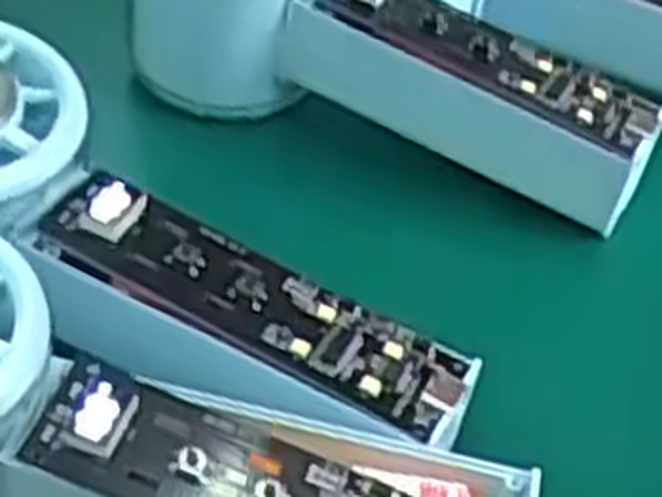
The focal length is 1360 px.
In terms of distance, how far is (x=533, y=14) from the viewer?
382 mm

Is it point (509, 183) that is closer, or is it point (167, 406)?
point (167, 406)

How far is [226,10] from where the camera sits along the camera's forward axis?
0.36m

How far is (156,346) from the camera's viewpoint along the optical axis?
11.22 inches

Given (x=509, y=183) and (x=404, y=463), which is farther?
(x=509, y=183)

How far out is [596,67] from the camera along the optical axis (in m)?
0.39

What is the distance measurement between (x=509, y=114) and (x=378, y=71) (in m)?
0.04

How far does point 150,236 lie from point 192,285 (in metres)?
0.02

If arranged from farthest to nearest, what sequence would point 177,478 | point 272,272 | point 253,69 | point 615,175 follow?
point 253,69 > point 615,175 > point 272,272 > point 177,478

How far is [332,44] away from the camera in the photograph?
0.35 meters

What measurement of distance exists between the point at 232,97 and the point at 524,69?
0.276 ft

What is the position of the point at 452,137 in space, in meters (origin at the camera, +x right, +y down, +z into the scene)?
(0.032, -0.029, 0.356)

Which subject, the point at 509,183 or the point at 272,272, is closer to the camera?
the point at 272,272

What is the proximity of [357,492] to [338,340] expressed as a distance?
3.9cm

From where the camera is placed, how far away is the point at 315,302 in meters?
0.28

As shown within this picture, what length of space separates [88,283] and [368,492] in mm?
76

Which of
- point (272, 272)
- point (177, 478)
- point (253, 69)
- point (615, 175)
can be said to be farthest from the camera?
point (253, 69)

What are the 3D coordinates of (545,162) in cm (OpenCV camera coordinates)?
(5.5, -2.2, 34.4)

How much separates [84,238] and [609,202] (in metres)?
0.14

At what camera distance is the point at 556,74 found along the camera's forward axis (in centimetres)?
34.2

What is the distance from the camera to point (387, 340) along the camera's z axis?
281mm

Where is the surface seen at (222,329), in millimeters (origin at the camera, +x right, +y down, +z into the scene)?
(-22, 16, 277)

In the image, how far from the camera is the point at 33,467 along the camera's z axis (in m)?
0.25
